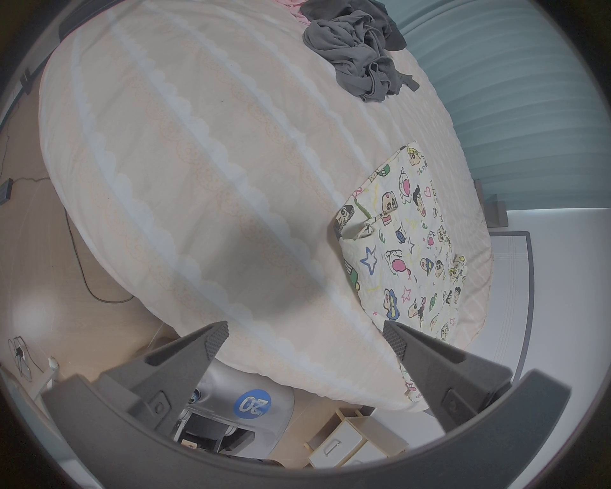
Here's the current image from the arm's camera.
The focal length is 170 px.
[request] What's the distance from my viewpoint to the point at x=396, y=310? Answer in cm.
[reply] roughly 18.8 centimetres
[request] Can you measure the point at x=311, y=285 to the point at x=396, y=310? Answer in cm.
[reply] roughly 12.3 centimetres
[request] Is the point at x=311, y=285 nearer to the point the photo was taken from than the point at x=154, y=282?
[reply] no
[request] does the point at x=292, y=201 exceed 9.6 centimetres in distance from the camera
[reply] yes
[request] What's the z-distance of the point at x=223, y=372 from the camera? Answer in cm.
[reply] roughly 27.8 centimetres
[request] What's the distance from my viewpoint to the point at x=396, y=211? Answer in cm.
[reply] roughly 20.5 centimetres
